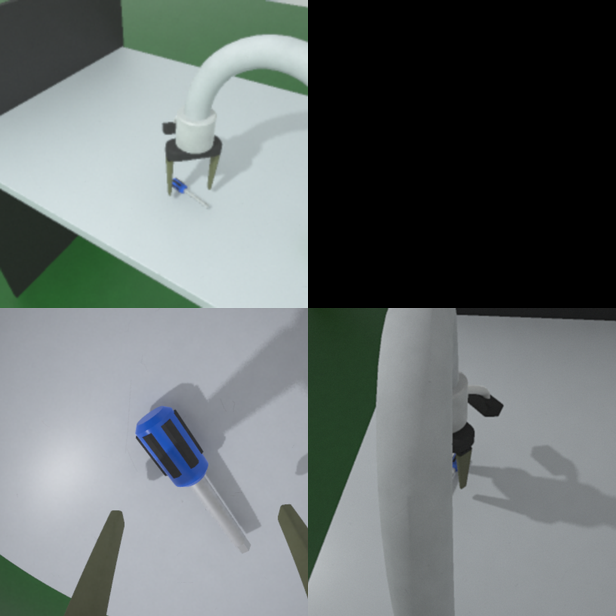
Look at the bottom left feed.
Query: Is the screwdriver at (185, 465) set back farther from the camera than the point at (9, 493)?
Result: No.
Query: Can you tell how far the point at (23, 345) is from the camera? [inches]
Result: 4.5
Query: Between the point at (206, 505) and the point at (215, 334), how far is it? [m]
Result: 0.091
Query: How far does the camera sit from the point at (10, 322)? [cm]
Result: 10.8
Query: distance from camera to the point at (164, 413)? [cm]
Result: 10.9
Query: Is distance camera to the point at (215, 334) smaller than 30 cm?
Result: Yes.
